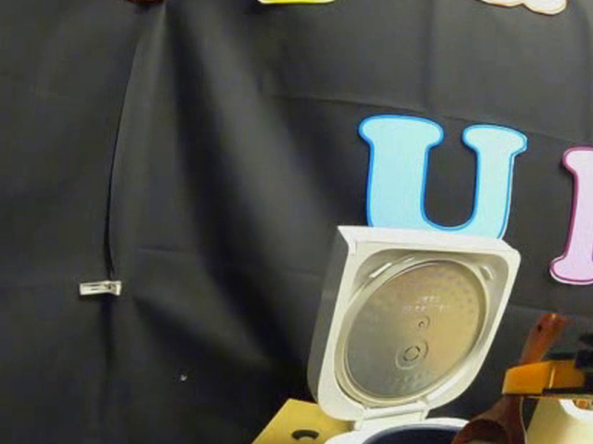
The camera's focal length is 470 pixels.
- nearest pick (the spot at pixel 324,289, the spot at pixel 537,227): the spot at pixel 324,289
- the spot at pixel 314,308 depth estimate: 0.885 meters
- Euclidean the spot at pixel 186,141–the spot at pixel 100,403: 0.667 meters
